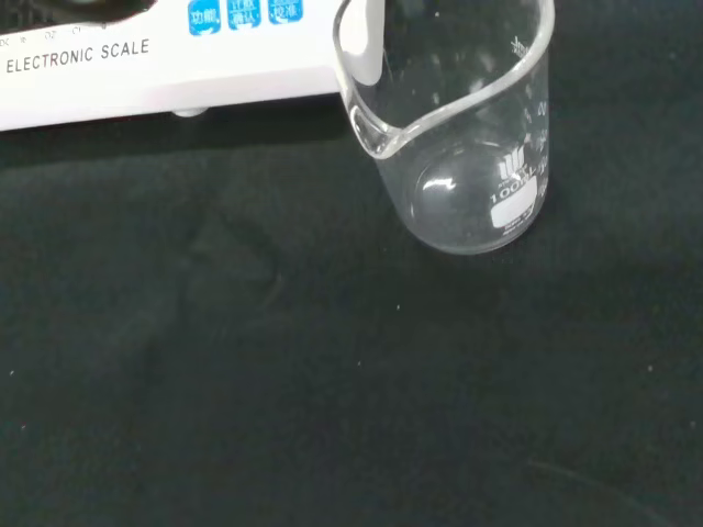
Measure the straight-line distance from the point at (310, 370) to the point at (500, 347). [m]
0.059 metres
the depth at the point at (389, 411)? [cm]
20.0 centimetres
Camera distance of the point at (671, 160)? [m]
0.213 metres
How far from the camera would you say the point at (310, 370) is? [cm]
21.2 centimetres
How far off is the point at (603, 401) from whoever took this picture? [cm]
18.6 centimetres
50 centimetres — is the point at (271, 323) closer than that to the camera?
yep
